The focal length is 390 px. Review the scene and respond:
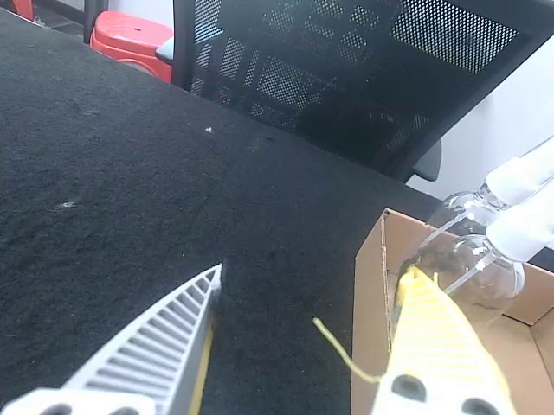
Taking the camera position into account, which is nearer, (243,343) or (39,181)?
(243,343)

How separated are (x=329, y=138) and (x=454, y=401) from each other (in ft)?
1.743

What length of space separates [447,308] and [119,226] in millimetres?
203

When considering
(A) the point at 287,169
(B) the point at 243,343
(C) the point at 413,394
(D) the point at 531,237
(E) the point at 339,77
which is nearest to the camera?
(C) the point at 413,394

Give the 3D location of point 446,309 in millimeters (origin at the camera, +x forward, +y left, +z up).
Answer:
(107, -48, -29)

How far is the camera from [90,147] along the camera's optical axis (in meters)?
0.296

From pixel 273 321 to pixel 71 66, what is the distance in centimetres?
30.3

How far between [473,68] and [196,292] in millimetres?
475

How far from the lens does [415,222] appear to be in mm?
268

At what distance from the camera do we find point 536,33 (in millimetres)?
419

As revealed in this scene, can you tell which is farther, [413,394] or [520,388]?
[520,388]

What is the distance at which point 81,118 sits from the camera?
31.8cm

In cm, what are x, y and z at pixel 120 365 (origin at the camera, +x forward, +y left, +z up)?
(8.6, 3.2, -3.6)

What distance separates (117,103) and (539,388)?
392 mm

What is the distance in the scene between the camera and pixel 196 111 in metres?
0.384

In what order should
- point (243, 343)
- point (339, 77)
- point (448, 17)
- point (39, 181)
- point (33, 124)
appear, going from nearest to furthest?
1. point (243, 343)
2. point (39, 181)
3. point (33, 124)
4. point (448, 17)
5. point (339, 77)

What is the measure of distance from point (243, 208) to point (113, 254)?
0.103 meters

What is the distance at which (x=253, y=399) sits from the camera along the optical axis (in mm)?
198

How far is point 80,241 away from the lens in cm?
23.3

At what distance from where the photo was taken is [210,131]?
366 mm

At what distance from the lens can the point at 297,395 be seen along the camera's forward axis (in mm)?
208

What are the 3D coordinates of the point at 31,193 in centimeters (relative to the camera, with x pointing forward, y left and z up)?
(24.7, 14.7, 0.5)

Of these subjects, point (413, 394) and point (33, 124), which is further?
point (33, 124)
